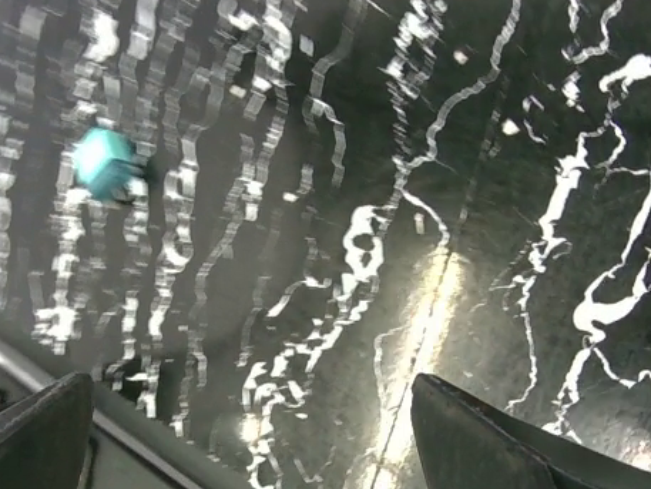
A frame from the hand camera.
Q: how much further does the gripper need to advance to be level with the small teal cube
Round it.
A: 0.30 metres
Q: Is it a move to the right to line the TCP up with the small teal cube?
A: no
